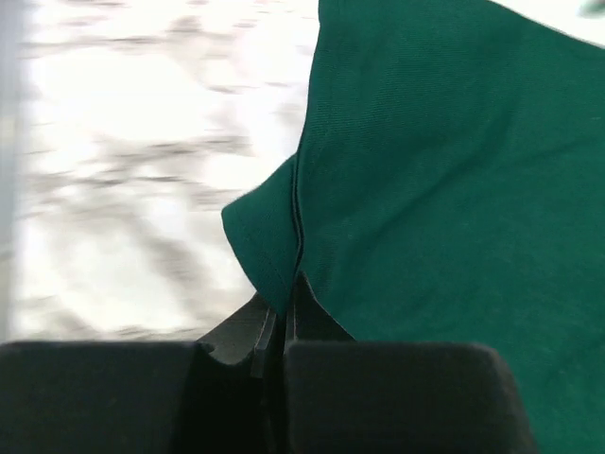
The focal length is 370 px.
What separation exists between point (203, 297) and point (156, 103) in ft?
0.483

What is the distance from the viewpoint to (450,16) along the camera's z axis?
0.228 meters

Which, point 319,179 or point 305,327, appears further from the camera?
point 319,179

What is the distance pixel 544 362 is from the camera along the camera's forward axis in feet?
0.809

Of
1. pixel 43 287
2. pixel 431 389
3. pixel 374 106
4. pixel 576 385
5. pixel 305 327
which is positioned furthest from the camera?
pixel 43 287

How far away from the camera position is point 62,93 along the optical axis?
26.7 centimetres

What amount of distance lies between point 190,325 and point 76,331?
0.096m

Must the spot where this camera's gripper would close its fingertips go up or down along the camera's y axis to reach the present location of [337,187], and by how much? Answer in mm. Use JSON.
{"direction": "up", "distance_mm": 46}

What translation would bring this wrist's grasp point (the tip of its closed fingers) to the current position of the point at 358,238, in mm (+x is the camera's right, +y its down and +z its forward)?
(41, -14, 90)

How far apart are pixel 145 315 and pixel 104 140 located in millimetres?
136

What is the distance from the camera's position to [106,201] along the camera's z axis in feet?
0.911

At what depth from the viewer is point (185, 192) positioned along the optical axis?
0.274 m

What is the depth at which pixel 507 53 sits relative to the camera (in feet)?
0.768

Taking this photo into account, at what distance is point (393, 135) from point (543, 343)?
0.172m

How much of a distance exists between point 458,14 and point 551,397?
0.257 meters

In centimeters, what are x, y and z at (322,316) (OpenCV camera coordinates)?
(0.4, 2.2, 9.6)

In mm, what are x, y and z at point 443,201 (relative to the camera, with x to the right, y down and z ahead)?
(92, -20, 245)

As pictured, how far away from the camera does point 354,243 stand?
0.239 metres

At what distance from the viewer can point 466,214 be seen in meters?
0.246

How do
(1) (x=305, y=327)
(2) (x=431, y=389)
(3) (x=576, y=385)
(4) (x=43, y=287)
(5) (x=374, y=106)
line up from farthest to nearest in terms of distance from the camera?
(4) (x=43, y=287), (3) (x=576, y=385), (5) (x=374, y=106), (1) (x=305, y=327), (2) (x=431, y=389)

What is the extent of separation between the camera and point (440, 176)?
23.9 cm

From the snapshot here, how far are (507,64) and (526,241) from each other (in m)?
0.116

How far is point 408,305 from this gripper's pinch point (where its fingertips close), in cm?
12.9

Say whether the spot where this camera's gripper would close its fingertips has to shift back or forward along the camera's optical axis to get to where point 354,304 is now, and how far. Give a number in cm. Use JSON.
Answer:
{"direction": "forward", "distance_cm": 9.6}

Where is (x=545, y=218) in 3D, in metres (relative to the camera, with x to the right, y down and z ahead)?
(0.160, -0.008, 0.245)

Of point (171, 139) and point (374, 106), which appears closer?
point (374, 106)
